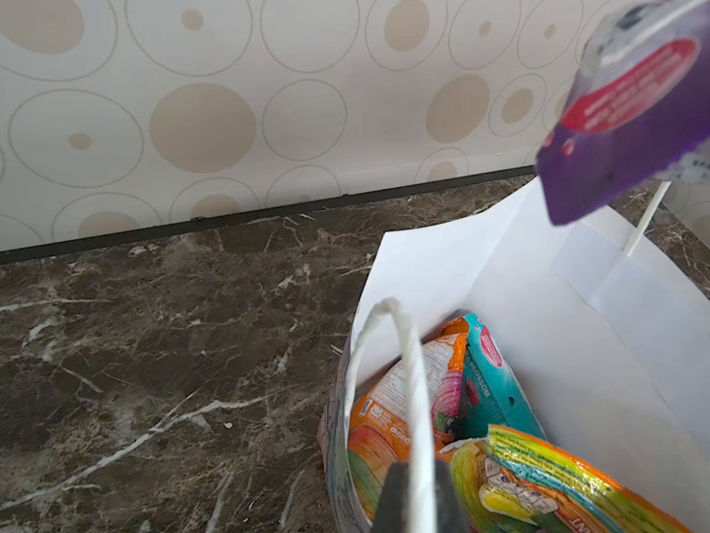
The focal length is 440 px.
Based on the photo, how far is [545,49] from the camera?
57.2 cm

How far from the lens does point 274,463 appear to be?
15.55 inches

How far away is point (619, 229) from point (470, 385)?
5.70 inches

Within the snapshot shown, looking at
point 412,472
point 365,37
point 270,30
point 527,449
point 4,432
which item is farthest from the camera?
point 365,37

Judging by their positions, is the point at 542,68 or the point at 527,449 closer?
the point at 527,449

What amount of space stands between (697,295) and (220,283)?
43.1 cm

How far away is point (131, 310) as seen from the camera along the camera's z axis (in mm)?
465

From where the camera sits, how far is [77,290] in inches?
18.56

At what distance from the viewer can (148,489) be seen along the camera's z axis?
0.377 metres

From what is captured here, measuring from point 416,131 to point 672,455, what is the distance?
0.482 m

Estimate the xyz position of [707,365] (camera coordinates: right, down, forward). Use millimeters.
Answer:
(175, 46, 197)

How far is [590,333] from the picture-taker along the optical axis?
259mm

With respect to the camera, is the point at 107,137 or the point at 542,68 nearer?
the point at 107,137

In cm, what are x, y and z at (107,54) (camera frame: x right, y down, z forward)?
(-21.4, -17.7, 40.9)

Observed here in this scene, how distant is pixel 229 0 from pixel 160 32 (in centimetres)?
6.7

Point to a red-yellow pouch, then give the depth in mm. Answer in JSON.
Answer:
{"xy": [576, 507], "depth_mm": 184}

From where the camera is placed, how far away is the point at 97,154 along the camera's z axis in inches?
18.69

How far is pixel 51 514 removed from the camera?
1.188 ft
